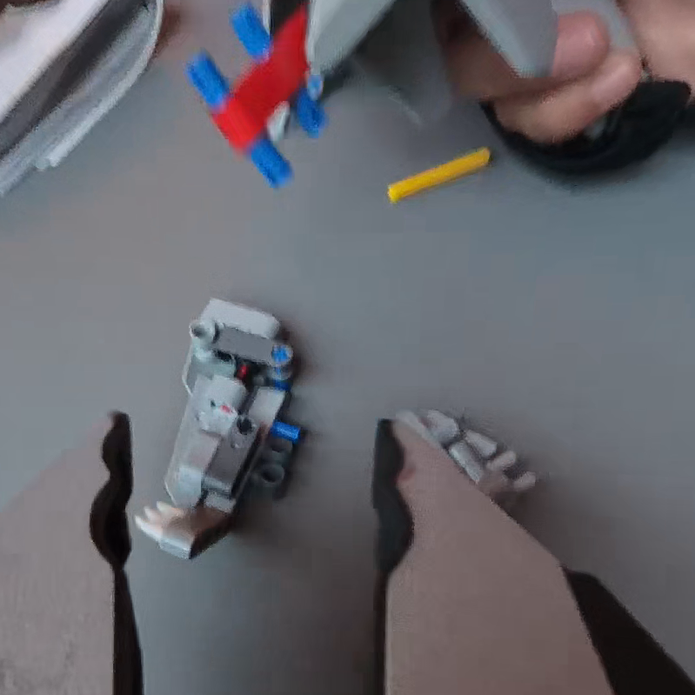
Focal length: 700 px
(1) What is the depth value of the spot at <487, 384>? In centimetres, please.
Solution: 22.0 centimetres
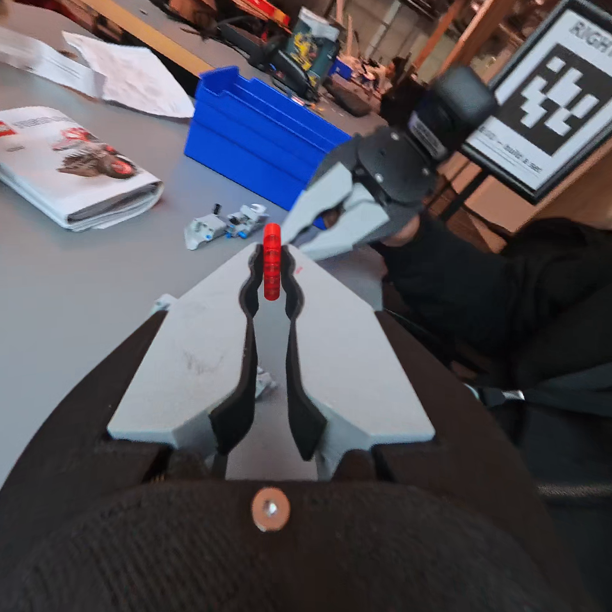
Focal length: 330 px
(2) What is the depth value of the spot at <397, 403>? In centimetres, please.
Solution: 7.4 centimetres
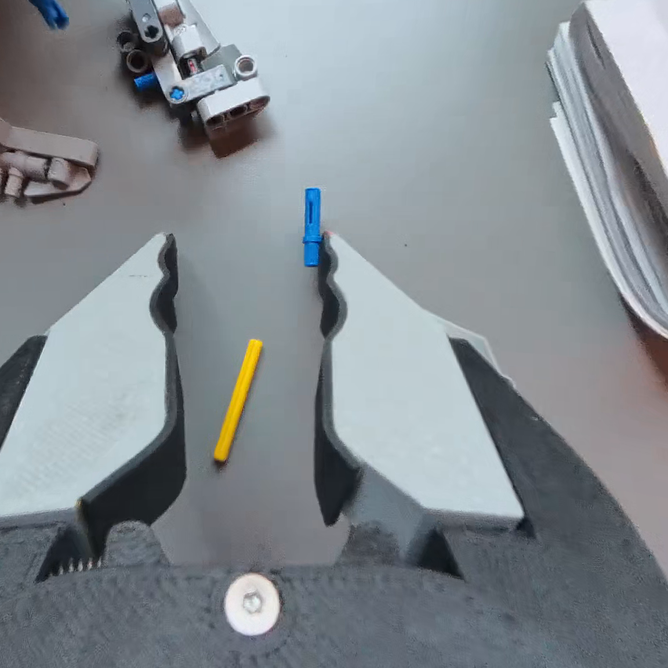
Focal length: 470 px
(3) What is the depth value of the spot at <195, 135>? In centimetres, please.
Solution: 15.3 centimetres
